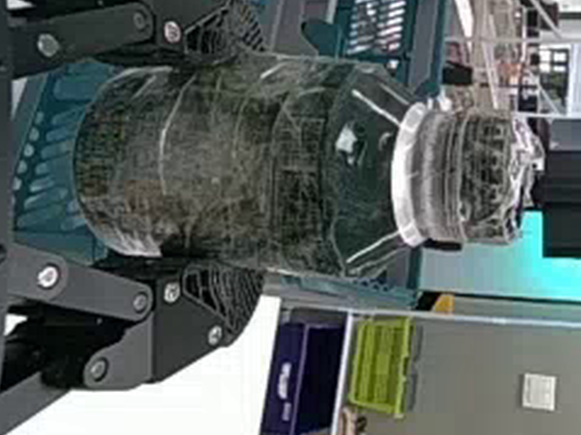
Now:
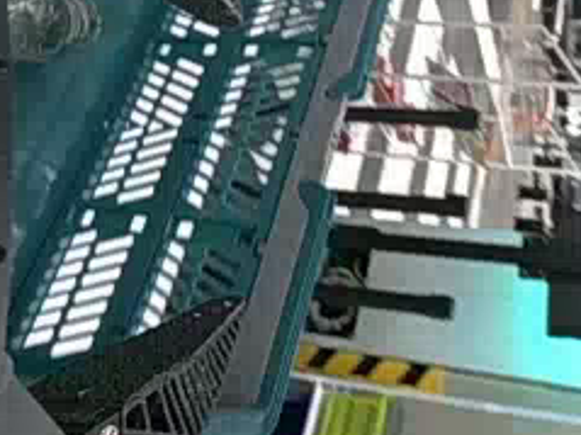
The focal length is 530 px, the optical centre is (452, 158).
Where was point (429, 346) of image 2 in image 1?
[441, 275]
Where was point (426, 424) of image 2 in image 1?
[442, 340]
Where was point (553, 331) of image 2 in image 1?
[548, 253]
